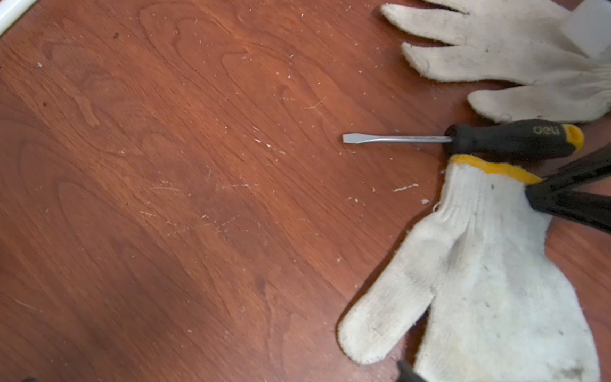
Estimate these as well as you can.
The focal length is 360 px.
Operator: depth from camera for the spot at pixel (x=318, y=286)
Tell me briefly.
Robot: Approximately 24 centimeters.
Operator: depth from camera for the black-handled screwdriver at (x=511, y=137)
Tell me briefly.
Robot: Approximately 28 centimeters.
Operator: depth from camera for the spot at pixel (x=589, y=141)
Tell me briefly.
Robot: Approximately 32 centimeters.
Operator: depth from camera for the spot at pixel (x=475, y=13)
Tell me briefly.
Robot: Approximately 33 centimeters.
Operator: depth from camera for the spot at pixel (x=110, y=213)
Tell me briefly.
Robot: Approximately 21 centimeters.
